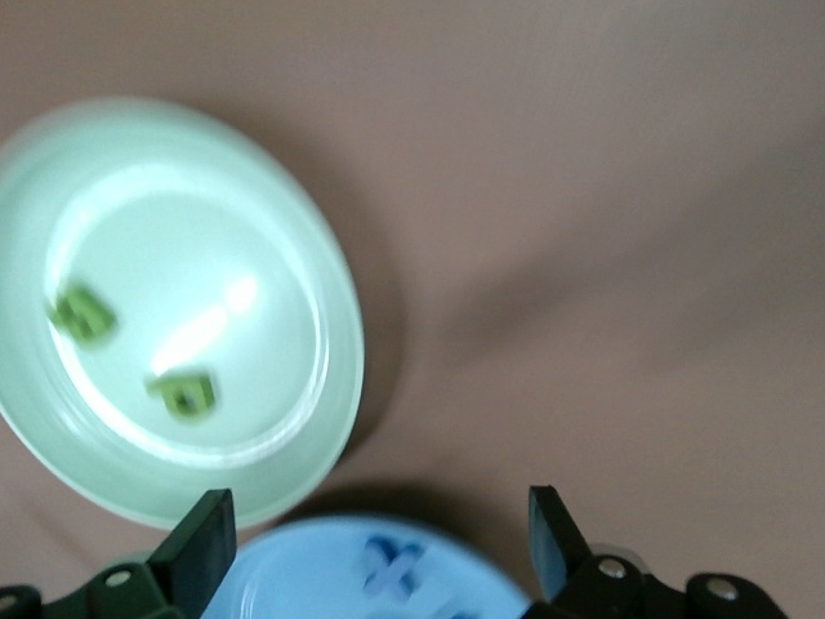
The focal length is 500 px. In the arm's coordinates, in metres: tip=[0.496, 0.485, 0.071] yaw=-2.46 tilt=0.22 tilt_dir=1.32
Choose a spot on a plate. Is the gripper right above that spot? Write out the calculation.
Plate: pixel (182, 334)
Where the gripper would land: (418, 401)
Error right in the picture ≈ -0.107 m
Error up in the picture ≈ 0.034 m
Picture right, in the arm's axes = (cos(yaw), sin(yaw)) = (cos(-2.46), sin(-2.46)) = (-0.777, -0.630)
Picture up, in the arm's axes = (-sin(yaw), cos(yaw)) = (0.630, -0.777)
Move = error right × picture right + error up × picture up = -0.107 × (-0.777, -0.630) + 0.034 × (0.630, -0.777) = (0.105, 0.041) m
New position = tip + move = (0.496, 0.485) + (0.105, 0.041) = (0.601, 0.526) m
Distance to move = √(0.105² + 0.041²) = 0.113 m
Lined up (within 0.02 m)? 0.113 ≥ 0.02, so no
